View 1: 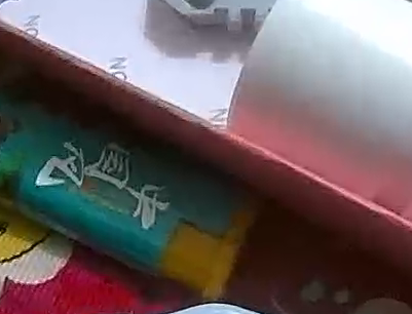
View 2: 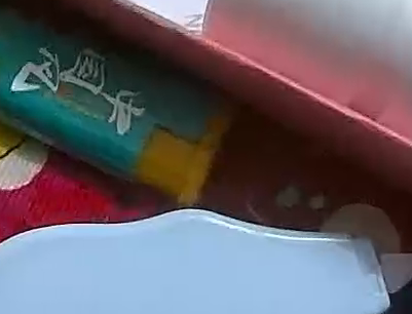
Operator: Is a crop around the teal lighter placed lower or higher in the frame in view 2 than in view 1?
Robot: higher
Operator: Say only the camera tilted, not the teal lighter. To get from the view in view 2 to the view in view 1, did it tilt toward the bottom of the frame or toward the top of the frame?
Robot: toward the top of the frame
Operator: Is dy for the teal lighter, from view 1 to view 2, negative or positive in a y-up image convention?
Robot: positive
